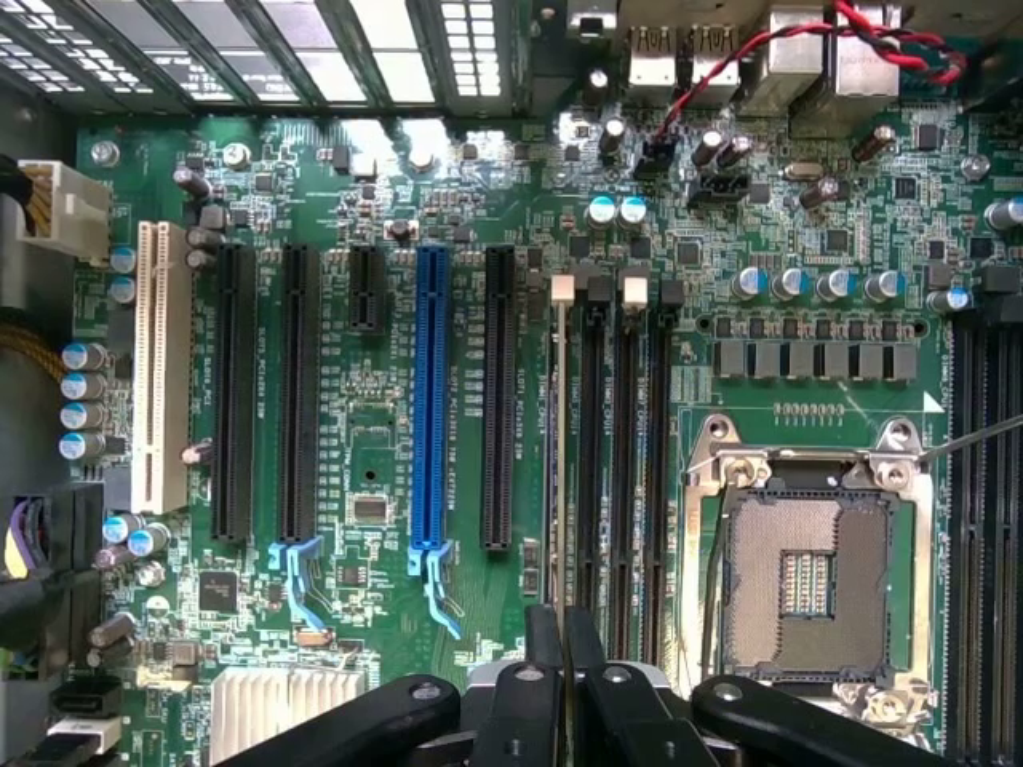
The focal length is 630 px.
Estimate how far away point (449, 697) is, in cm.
9.2
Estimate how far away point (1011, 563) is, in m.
0.190
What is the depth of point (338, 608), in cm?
19.6
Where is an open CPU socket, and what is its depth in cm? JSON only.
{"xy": [806, 585], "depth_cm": 19.2}
